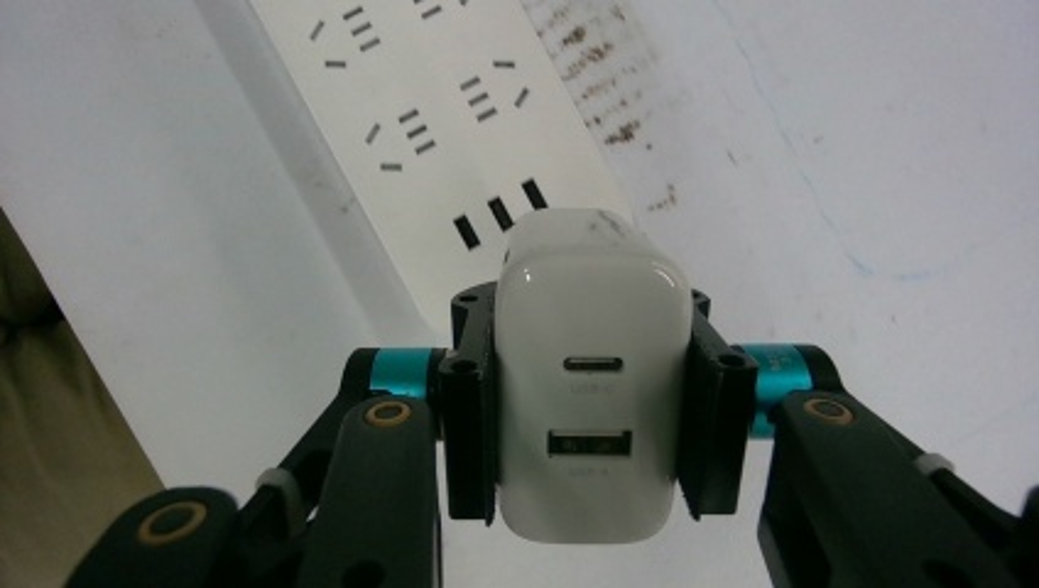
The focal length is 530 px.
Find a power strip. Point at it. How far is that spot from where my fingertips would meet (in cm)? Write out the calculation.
Where the fingertips would meet: pixel (560, 324), depth ≈ 11.2 cm
Power strip: pixel (427, 82), depth ≈ 19.1 cm
Ahead = object depth − fingertip depth = 19.1 − 11.2 = 7.9 cm
Right of the fingertips ≈ -4.2 cm
Down from the fingertips ≈ -8.3 cm
Total distance = √(ahead² + right² + down²) = √(7.9² + (-4.2)² + (-8.3)²) = 12.2 cm
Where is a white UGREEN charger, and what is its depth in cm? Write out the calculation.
Pixel: (594, 300)
Edge pixels: (501, 376), (682, 376)
Size in pixels = 682 − 501 = 181 px
Real size ≈ 2.9 cm
Distance from the camera = focal length × real size / size in pixels = 530 × 2.9 / 181 = 8.5 cm
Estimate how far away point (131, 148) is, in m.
0.216
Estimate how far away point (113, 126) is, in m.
0.215
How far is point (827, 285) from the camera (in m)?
0.228
